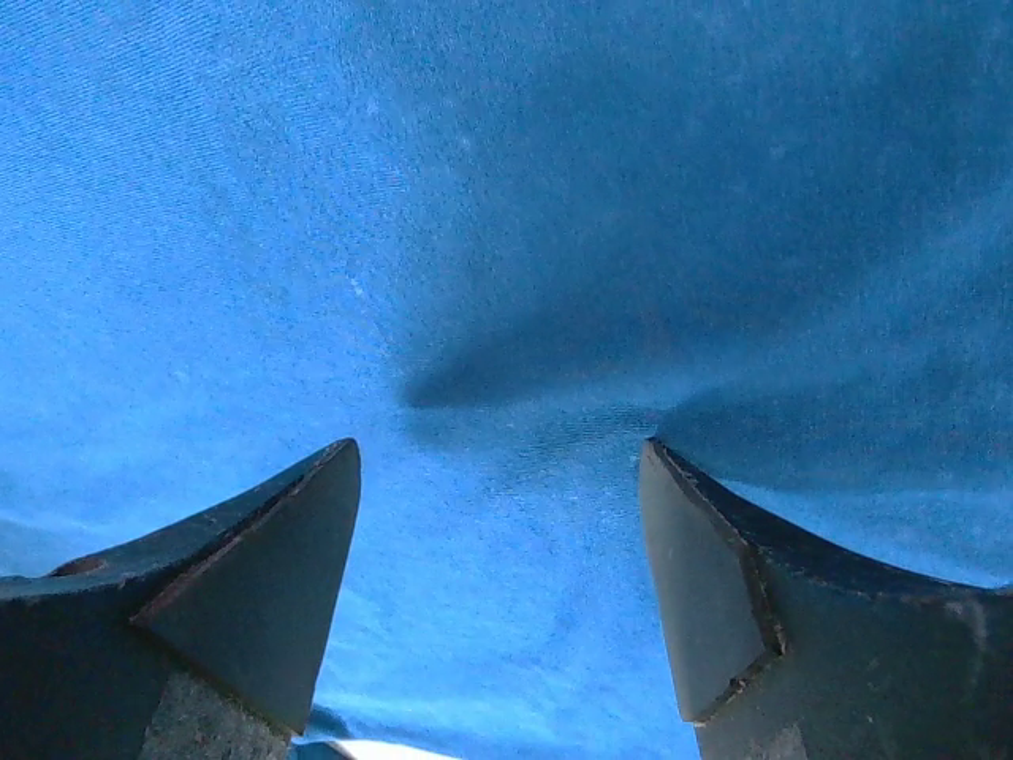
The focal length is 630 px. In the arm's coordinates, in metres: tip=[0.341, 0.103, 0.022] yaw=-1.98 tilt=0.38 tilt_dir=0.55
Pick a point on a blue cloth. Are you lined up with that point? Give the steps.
Blue cloth: at (494, 241)
Going straight down, the gripper lands at: (507, 434)
Offset right in the picture ≈ -0.002 m
Offset up in the picture ≈ 0.052 m
Picture right, in the arm's axes = (cos(yaw), sin(yaw)) = (cos(-1.98), sin(-1.98)) = (-0.398, -0.917)
Picture up, in the arm's axes = (-sin(yaw), cos(yaw)) = (0.917, -0.398)
Move = offset right * picture right + offset up * picture up = -0.002 * (-0.398, -0.917) + 0.052 * (0.917, -0.398) = (0.048, -0.019) m
Target = tip + move = (0.341, 0.103) + (0.048, -0.019) = (0.389, 0.084) m
Length of the move = sqrt(0.048^2 + (-0.019)^2) = 0.052 m
Lined up (within 0.02 m)? 0.052 >= 0.02, so no
